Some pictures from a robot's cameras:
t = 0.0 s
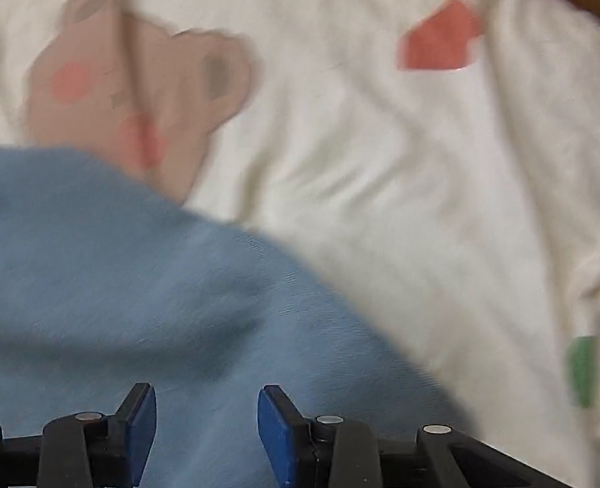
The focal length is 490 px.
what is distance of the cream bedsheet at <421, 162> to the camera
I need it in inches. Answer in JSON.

{"answer_in": 11.5}

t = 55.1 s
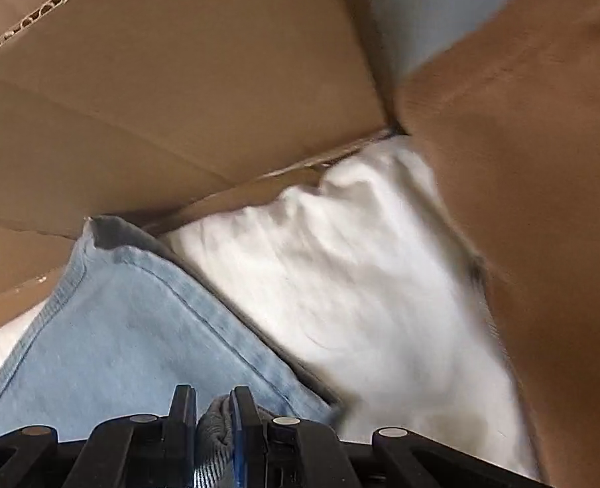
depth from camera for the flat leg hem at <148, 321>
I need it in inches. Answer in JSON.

{"answer_in": 11.2}

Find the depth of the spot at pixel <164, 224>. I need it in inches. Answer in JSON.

{"answer_in": 11.6}

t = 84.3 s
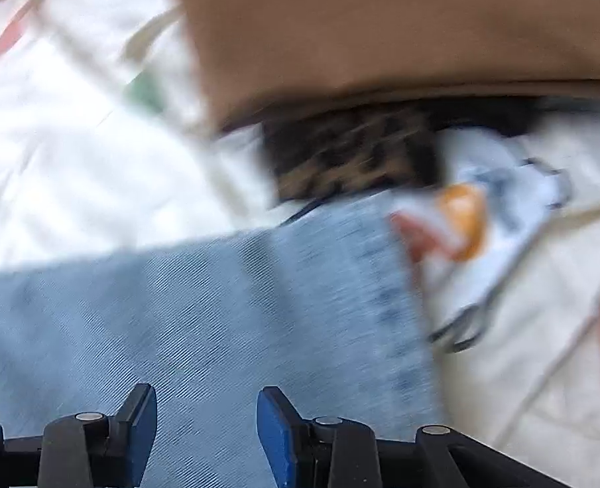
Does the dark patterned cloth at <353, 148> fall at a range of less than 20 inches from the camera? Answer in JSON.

{"answer": true}

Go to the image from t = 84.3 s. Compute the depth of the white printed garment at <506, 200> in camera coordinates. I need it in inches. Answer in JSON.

{"answer_in": 9.8}

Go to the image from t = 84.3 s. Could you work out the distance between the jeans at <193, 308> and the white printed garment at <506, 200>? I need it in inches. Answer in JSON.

{"answer_in": 6.7}

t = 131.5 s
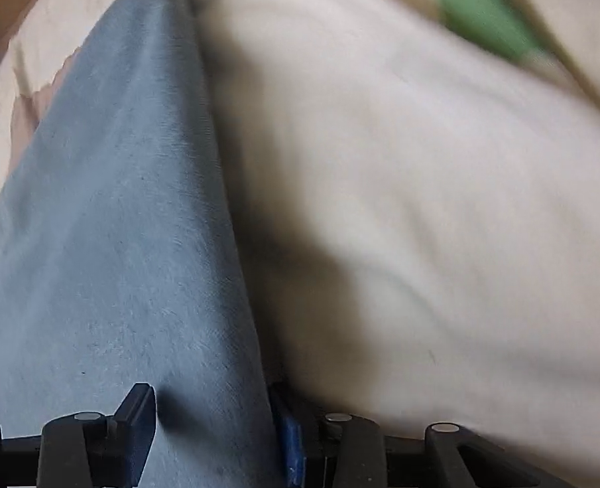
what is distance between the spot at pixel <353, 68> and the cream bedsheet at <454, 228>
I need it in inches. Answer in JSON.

{"answer_in": 2.5}

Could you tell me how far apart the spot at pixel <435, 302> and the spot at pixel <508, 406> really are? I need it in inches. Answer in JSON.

{"answer_in": 1.3}

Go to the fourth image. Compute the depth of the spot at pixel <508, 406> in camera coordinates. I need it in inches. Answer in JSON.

{"answer_in": 4.4}

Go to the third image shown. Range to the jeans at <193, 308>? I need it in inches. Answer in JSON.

{"answer_in": 9.2}

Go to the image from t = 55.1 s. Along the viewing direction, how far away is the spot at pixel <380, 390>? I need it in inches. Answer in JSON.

{"answer_in": 8.8}

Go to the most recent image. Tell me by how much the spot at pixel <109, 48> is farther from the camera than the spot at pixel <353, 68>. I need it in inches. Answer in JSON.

{"answer_in": 1.9}

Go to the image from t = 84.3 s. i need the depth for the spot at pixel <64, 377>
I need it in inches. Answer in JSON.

{"answer_in": 8.8}

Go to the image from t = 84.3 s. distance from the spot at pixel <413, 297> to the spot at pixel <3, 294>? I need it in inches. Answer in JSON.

{"answer_in": 8.7}

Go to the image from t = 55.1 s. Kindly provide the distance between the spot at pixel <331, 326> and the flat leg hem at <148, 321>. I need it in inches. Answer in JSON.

{"answer_in": 4.6}

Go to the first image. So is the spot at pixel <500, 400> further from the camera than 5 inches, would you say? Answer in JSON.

{"answer": true}

